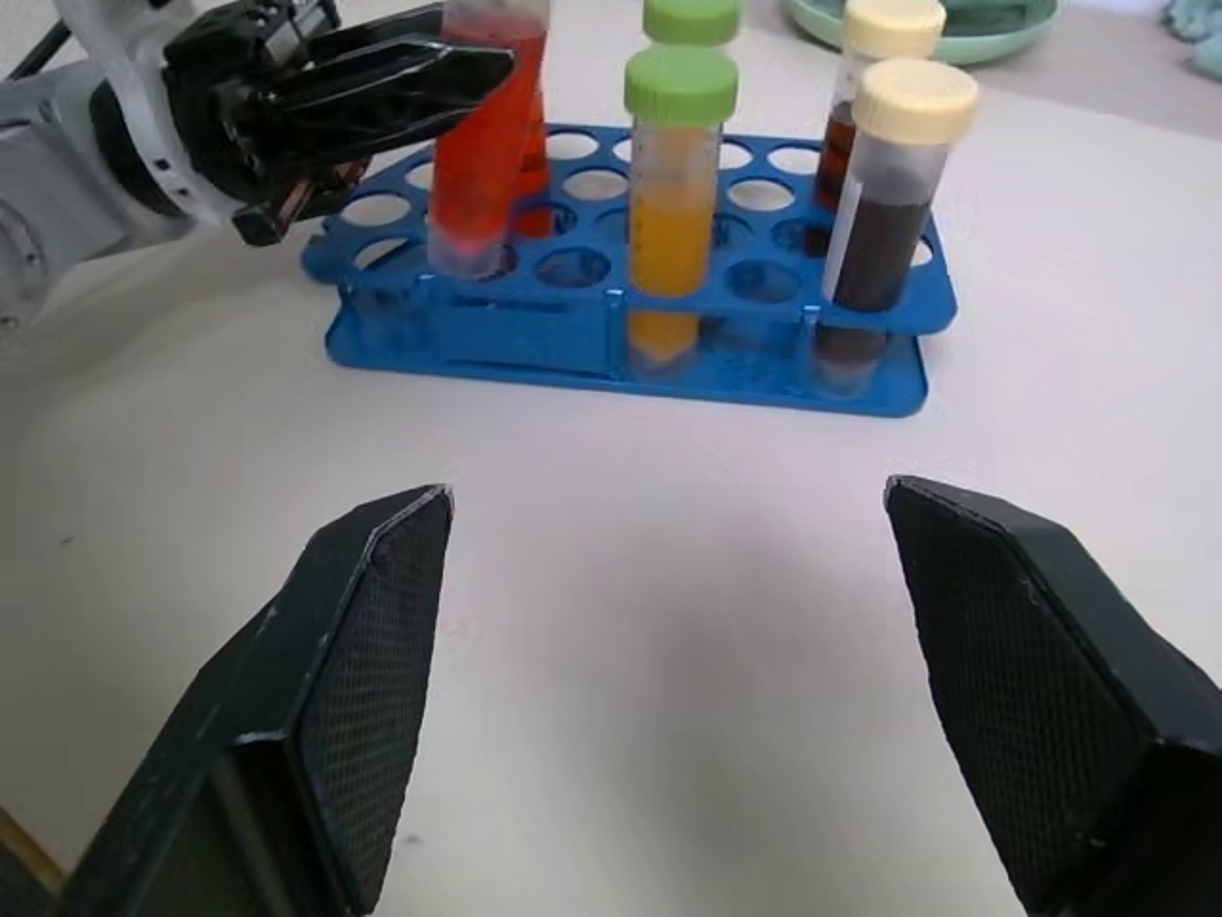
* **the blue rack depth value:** 0.276 m.
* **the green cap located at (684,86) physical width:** 0.032 m.
